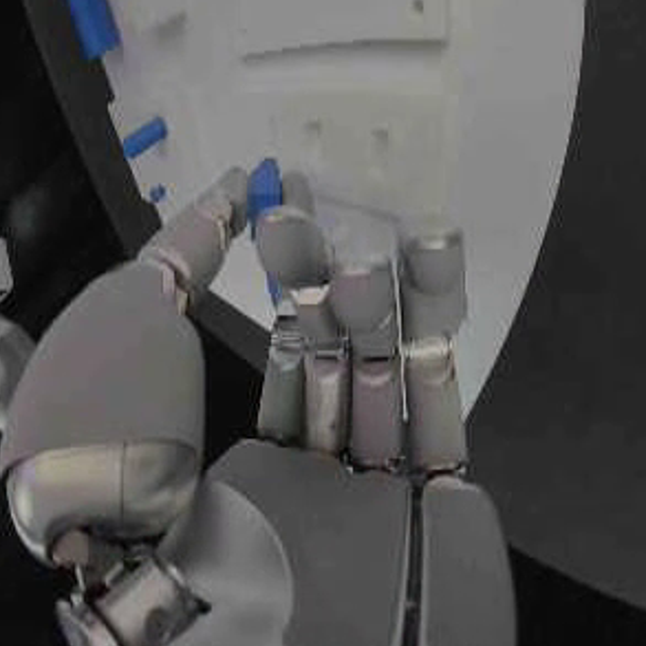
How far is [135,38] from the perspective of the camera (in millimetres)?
161

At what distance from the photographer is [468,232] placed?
13.7 cm

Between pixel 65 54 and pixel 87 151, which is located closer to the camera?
pixel 65 54

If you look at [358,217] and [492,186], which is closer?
[492,186]

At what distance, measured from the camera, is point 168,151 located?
8.49 inches

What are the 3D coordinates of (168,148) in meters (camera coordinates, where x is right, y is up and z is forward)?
(-0.130, 0.120, 0.214)

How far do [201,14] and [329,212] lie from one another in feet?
0.42

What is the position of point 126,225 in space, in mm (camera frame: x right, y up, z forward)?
(-336, 130, 428)

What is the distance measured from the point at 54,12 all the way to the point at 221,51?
35.2 centimetres

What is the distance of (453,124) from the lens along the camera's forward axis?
0.366 ft

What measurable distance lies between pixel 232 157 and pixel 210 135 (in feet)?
0.08

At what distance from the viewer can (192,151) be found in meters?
0.20

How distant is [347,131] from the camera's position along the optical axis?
129 millimetres

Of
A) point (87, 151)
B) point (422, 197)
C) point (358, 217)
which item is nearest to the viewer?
point (422, 197)

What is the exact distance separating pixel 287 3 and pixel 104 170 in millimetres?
429

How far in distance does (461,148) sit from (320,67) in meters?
0.07

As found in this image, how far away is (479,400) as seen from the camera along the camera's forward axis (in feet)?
0.68

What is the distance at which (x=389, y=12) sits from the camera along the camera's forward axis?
0.09 m

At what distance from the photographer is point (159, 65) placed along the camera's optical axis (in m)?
0.17

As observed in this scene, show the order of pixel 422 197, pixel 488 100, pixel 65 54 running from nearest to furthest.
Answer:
1. pixel 488 100
2. pixel 422 197
3. pixel 65 54

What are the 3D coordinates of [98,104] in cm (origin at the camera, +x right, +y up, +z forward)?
(-27.7, 22.0, 26.0)

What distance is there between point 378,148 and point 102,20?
0.801ft

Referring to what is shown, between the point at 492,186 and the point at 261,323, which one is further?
the point at 261,323
